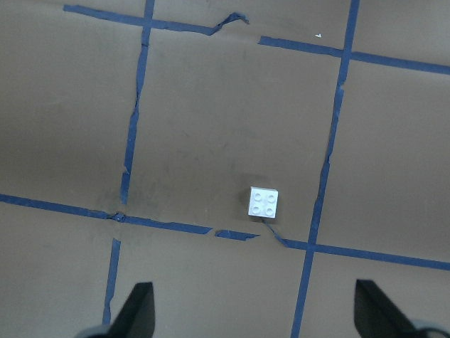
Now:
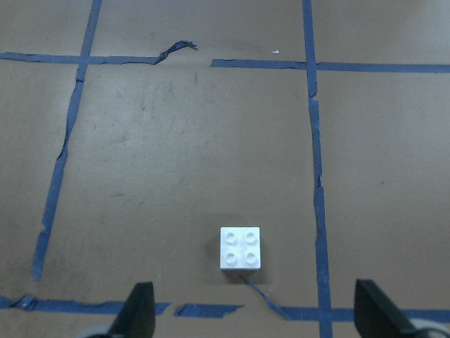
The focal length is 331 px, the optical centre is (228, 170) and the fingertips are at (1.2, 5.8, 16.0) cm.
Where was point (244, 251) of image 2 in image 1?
[265, 206]
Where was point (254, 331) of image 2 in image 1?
[264, 251]
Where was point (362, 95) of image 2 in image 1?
[383, 89]
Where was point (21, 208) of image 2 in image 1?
[107, 153]
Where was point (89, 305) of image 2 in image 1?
[160, 223]
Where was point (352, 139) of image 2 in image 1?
[363, 128]
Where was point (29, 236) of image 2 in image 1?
[116, 174]
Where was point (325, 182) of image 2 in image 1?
[332, 160]
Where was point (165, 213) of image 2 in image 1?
[212, 168]
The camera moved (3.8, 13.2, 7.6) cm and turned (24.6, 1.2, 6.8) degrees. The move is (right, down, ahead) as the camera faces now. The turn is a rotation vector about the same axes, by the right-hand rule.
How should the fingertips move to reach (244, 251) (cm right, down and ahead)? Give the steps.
Same point in image 1: (265, 206)
Lens distortion: small
With the camera's turn undone = (265, 206) rotated by (-24.6, -1.2, -6.8) degrees = (277, 361)
Disparity in y = 361 − 251 = 110 px
Pixels from centre = 361 − 170 = 191 px
Depth = (focal length × move down − pixels from centre × move ahead) ÷ disparity = (331 × 13.2 − 191 × 7.6) ÷ 110 = (4369.2 − 1451.6) ÷ 110 = 2917.6 ÷ 110 = 26.5 cm
Right of the camera = (x − centre x) × depth ÷ focal length = (244 − 228) × 26.5 ÷ 331 = 1.3 cm
Down from the camera = (y − centre y) × depth ÷ focal length = (251 − 170) × 26.5 ÷ 331 = 6.5 cm
From the fingertips = (right, down, depth) − fingertips = (1.3, 6.5, 26.5) − (1.2, 5.8, 16.0) = (0.1, 0.7, 10.5) cm
If I closed now, would that point be between the fingertips? no
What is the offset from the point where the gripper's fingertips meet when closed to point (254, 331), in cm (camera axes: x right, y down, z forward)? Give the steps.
Same point in image 1: (264, 251)
Lens distortion: small
With the camera's turn undone = (264, 251) rotated by (-24.6, -1.2, -6.8) degrees = (286, 425)
Disparity in y = 425 − 331 = 94 px
Pixels from centre = 425 − 170 = 255 px
Depth = (focal length × move down − pixels from centre × move ahead) ÷ disparity = (331 × 13.2 − 255 × 7.6) ÷ 94 = (4369.2 − 1938) ÷ 94 = 2431.2 ÷ 94 = 25.9 cm
Right of the camera = (x − centre x) × depth ÷ focal length = (254 − 228) × 25.9 ÷ 331 = 2.0 cm
Down from the camera = (y − centre y) × depth ÷ focal length = (331 − 170) × 25.9 ÷ 331 = 12.6 cm
From the fingertips = (right, down, depth) − fingertips = (2.0, 12.6, 25.9) − (1.2, 5.8, 16.0) = (0.8, 6.8, 9.9) cm
If I closed now, would that point be between the fingertips? no
